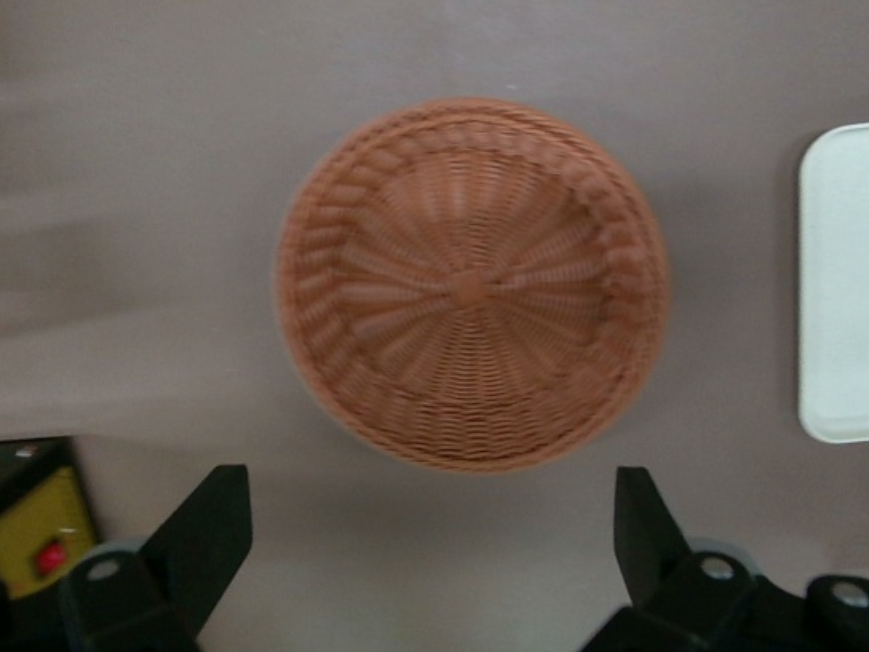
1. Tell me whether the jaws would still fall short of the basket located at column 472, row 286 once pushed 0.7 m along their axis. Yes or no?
no
